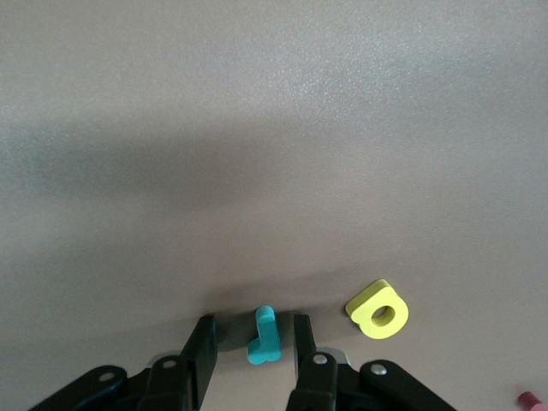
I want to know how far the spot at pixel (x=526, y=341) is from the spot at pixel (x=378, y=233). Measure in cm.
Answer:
around 11.2 centimetres
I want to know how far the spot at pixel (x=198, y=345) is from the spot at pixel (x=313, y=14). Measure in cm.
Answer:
around 13.6 centimetres
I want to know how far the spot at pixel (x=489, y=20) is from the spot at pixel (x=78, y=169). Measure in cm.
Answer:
around 17.8 centimetres
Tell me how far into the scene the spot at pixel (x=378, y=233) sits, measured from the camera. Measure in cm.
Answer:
around 15.4 centimetres
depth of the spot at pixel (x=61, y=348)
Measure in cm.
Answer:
around 15.2 centimetres
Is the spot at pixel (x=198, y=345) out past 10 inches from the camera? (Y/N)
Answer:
N
